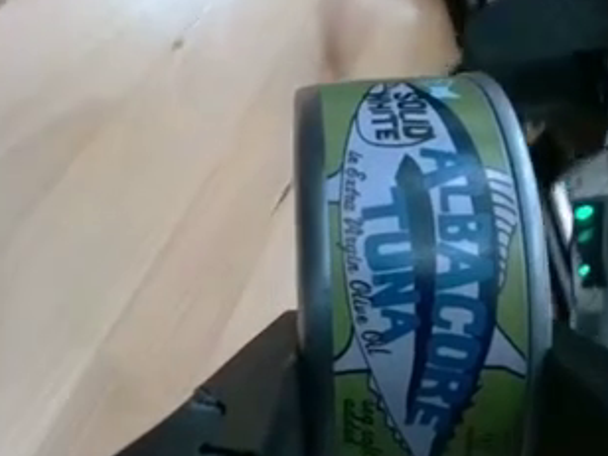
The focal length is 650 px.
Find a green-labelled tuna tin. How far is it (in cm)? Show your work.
Position in the image: (413, 301)
Endpoints: (301, 308), (549, 295)
Span in pixels = sqrt((549 - 301)^2 + (308 - 295)^2) = 248 px
Physical span ≈ 3.4 cm
Distance from the camera = focal length * physical span / span in pixels = 650 * 3.4 / 248 = 8.9 cm
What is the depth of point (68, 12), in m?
0.205
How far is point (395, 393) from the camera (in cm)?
8.6
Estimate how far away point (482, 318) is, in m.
0.087
